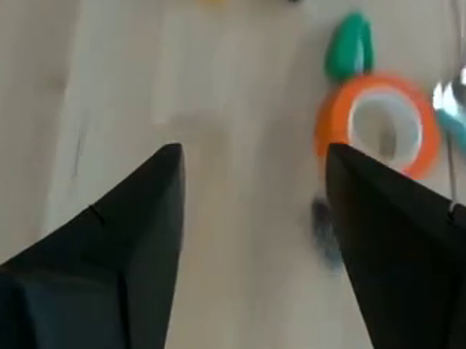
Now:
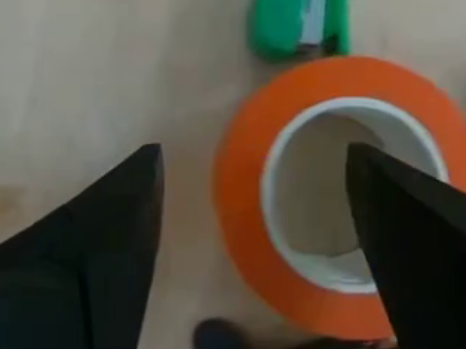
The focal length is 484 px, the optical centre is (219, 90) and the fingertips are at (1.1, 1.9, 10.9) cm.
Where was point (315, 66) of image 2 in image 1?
[361, 80]
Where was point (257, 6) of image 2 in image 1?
[330, 56]
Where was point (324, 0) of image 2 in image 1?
[363, 53]
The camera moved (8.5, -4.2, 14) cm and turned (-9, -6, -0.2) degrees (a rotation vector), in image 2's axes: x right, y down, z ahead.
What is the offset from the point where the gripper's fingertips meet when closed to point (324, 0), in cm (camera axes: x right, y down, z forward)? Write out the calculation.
Match in image 1: (363, 53)
Lens distortion: small
With the camera's turn undone = (363, 53) rotated by (9, 6, 0.2) degrees = (425, -27)
Disparity in x = 425 - 324 = 101 px
Pixels from centre = 425 - 219 = 206 px
Depth = (focal length · move right - pixels from centre · move ahead) / disparity = (484 · 8.5 - 206 · 14) / 101 = (4114 - 2884) / 101 = 1230 / 101 = 12.2 cm
Right of the camera = (x - centre x) · depth / focal length = (324 - 219) · 12.2 / 484 = 2.6 cm
Down from the camera = (y - centre y) · depth / focal length = (0 - 90) · 12.2 / 484 = -2.3 cm
From the fingertips = (right, down, depth) - fingertips = (2.6, -2.3, 12.2) - (1.1, 1.9, 10.9) = (1.5, -4.2, 1.3) cm
Between the fingers? no
